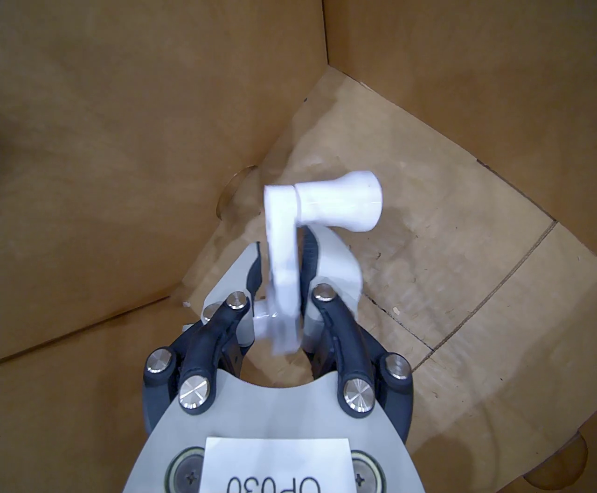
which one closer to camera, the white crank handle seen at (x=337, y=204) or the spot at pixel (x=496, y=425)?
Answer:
white crank handle seen at (x=337, y=204)
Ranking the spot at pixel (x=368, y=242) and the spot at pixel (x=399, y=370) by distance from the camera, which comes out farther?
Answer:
spot at pixel (x=368, y=242)
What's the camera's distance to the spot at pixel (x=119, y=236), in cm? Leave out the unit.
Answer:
10.3
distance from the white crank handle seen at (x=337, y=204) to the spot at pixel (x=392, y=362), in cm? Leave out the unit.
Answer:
6.6
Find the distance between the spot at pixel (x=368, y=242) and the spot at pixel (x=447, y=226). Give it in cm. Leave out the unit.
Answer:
4.9
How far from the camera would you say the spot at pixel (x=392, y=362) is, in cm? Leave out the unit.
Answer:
6.9
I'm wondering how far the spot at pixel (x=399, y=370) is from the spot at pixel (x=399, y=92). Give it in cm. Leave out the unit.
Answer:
14.1
